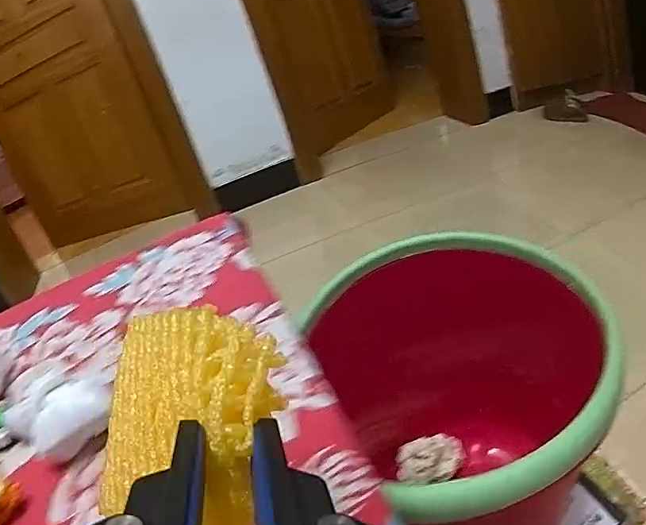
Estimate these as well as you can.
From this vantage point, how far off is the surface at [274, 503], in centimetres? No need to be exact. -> 8
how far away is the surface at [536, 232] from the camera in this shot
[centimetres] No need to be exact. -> 135
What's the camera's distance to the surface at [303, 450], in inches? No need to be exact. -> 9
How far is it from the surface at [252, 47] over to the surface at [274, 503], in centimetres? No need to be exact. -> 186
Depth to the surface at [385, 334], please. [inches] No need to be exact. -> 17
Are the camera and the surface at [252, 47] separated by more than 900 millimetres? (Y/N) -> Y
